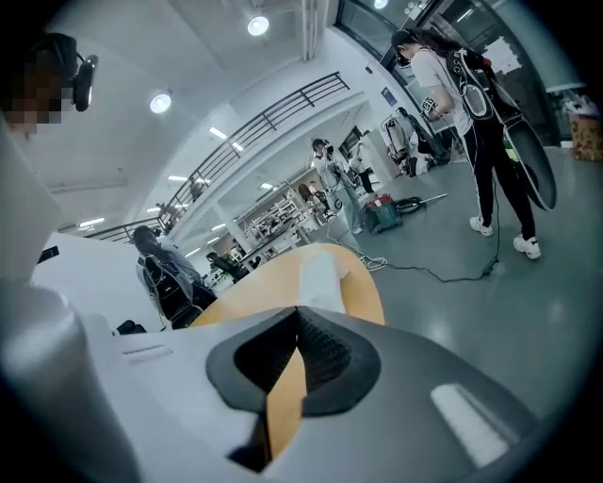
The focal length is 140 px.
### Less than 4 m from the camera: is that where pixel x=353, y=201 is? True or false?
True.

